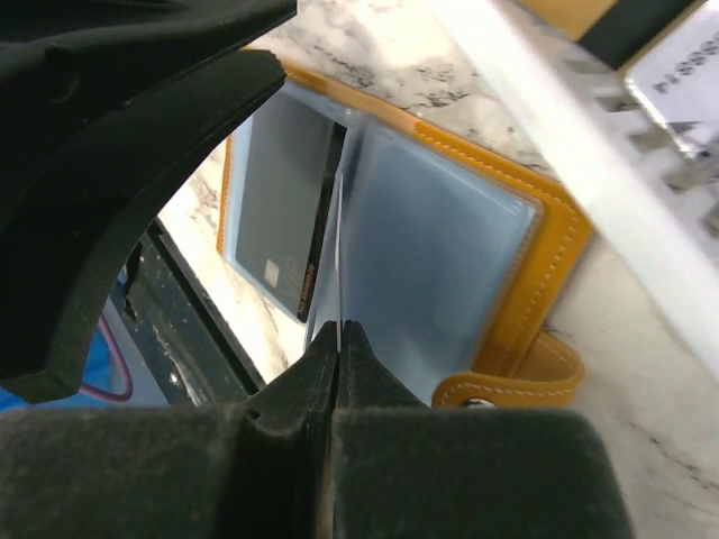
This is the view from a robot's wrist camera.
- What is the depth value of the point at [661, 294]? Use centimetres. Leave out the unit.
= 6.7
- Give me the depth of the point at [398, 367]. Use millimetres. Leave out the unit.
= 167
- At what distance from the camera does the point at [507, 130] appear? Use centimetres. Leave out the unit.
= 12.0
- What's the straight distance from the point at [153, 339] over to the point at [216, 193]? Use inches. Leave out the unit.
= 7.1
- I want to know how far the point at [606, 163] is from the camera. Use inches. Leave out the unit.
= 2.7
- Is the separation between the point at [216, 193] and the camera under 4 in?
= no
